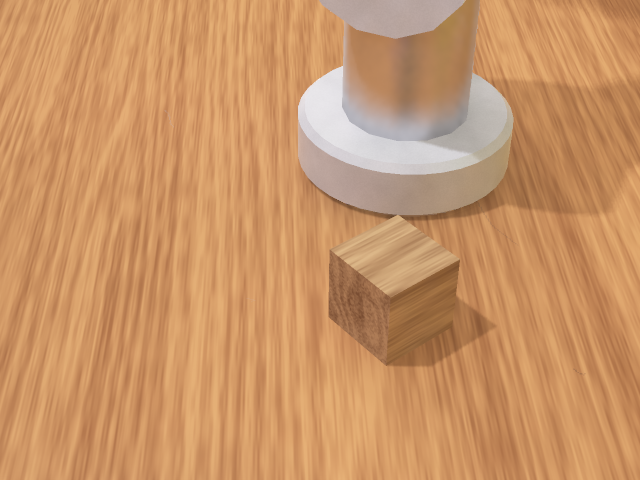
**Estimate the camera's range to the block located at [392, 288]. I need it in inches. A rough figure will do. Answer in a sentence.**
The depth of the block located at [392, 288] is 19 in.

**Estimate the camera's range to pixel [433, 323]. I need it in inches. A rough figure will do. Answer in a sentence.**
The depth of pixel [433, 323] is 20 in.

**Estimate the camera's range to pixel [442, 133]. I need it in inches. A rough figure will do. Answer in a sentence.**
The depth of pixel [442, 133] is 23 in.

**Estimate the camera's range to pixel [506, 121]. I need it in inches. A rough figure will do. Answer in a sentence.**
The depth of pixel [506, 121] is 24 in.

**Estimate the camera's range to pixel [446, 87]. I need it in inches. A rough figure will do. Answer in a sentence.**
The depth of pixel [446, 87] is 23 in.

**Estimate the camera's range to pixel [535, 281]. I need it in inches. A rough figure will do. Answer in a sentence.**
The depth of pixel [535, 281] is 22 in.

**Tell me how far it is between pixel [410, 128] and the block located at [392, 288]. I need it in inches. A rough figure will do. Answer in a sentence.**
As the crow flies, pixel [410, 128] to the block located at [392, 288] is 5 in.

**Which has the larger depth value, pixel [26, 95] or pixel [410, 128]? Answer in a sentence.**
Looking at pixel [26, 95] and pixel [410, 128], the one further back is pixel [26, 95].

